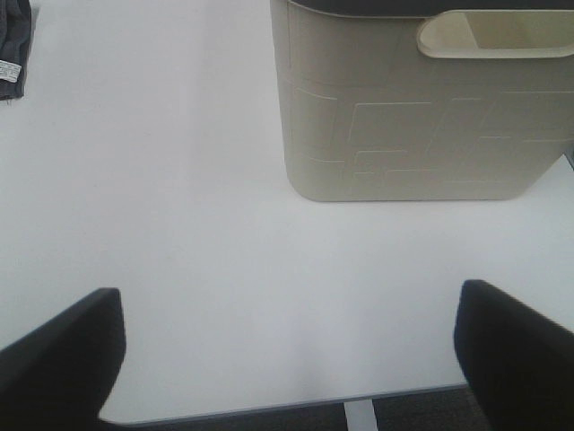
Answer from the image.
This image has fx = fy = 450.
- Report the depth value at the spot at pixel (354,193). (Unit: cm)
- 37.1 centimeters.
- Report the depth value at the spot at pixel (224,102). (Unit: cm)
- 45.7 centimeters.
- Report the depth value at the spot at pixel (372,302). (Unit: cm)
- 34.3 centimeters.
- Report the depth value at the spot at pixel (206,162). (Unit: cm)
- 41.5 centimeters.
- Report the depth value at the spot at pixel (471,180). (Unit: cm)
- 35.3 centimeters.
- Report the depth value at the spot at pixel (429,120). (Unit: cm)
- 28.4 centimeters.
